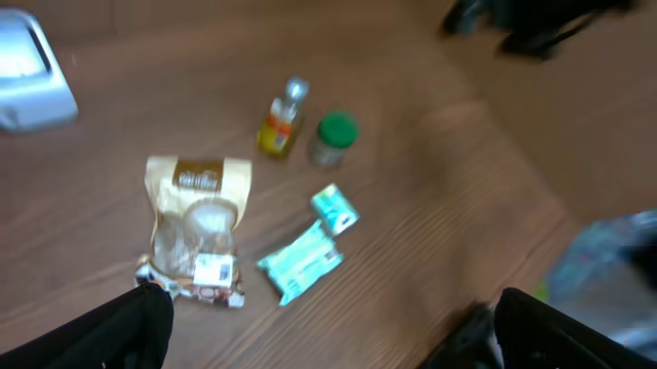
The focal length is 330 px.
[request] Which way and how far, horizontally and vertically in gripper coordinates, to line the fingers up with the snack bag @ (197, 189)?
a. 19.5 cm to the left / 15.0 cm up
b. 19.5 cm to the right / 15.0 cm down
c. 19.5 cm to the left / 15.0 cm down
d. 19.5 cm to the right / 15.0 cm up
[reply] c. 19.5 cm to the left / 15.0 cm down
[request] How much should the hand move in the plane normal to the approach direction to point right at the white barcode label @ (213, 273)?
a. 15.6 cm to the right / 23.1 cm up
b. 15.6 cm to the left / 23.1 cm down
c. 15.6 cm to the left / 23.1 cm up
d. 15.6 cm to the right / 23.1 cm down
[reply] b. 15.6 cm to the left / 23.1 cm down
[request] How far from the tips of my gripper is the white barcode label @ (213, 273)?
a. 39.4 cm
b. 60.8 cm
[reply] a. 39.4 cm
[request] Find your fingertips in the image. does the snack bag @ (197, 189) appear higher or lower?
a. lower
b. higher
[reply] b. higher
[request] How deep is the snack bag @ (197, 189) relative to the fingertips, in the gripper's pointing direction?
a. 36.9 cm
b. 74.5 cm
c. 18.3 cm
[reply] a. 36.9 cm
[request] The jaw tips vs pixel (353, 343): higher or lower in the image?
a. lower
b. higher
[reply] b. higher
